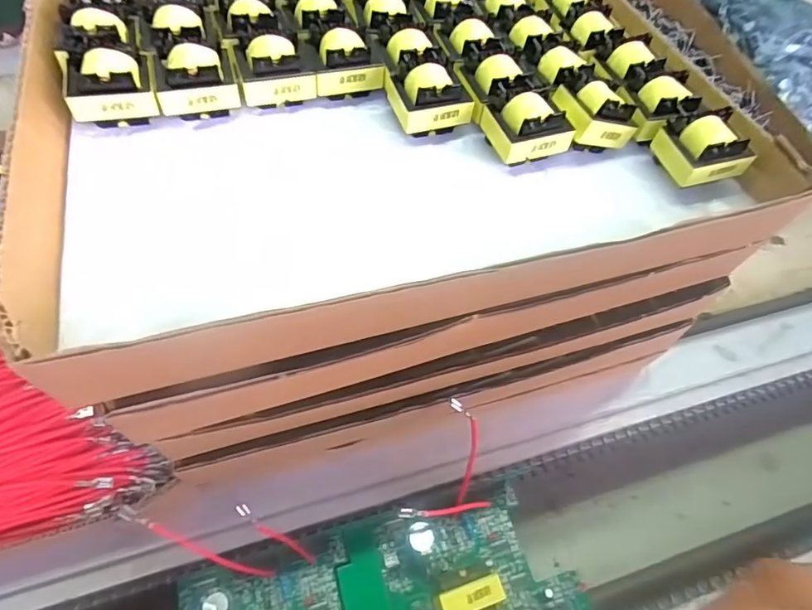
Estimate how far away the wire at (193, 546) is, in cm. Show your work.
Endpoints: (117, 510), (264, 577)
True size ≈ 8.4 cm
Apparent size = √((264 - 117)² + (577 - 510)²) = 162 px
Focal length ≈ 500 px
Distance from the camera = focal length · true size / apparent size = 500 · 8.4 / 162 = 25.9 cm
